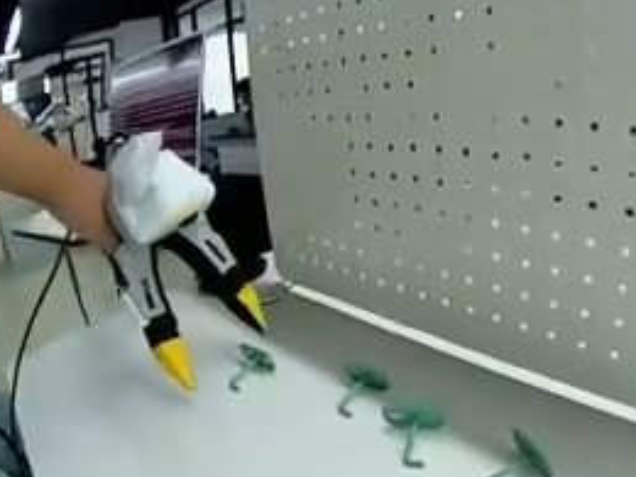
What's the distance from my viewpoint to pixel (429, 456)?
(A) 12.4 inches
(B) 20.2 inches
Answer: (A)
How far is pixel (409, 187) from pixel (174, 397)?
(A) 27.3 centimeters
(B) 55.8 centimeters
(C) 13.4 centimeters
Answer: (A)
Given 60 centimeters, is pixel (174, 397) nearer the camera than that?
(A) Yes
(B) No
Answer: (A)
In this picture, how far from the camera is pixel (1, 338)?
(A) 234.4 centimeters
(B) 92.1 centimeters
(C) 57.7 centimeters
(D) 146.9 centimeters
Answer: (A)
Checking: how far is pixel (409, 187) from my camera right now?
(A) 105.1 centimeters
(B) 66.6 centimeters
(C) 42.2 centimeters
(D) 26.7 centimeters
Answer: (C)
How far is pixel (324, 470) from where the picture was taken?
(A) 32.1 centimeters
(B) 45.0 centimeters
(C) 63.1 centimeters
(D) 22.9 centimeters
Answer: (A)
